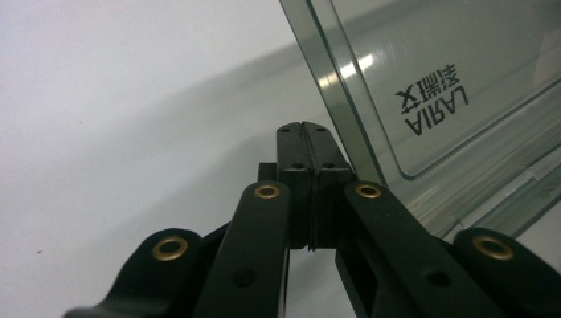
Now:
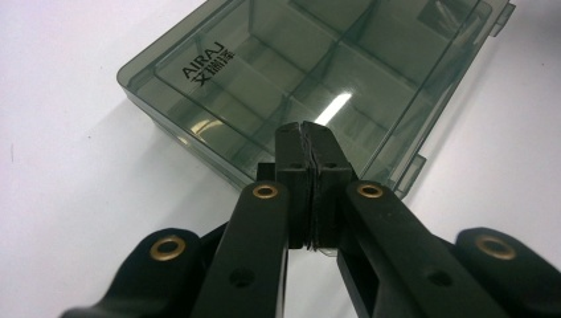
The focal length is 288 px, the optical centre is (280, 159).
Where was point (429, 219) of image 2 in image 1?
out of view
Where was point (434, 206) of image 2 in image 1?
out of view
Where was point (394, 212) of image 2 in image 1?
on the gripper
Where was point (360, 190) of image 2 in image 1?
on the gripper
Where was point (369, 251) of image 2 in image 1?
on the gripper
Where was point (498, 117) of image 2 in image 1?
out of view
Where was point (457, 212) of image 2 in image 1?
out of view
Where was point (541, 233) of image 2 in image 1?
out of view
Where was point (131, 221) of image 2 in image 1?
out of view
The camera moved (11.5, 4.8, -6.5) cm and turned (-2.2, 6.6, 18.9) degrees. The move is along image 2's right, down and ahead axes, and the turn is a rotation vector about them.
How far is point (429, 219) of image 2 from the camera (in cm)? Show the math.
Match in image 1: out of view, so can't triangulate
Depth by eye ≈ 18.0 cm
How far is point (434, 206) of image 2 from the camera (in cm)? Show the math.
Match in image 1: out of view, so can't triangulate
Depth by eye ≈ 18.4 cm
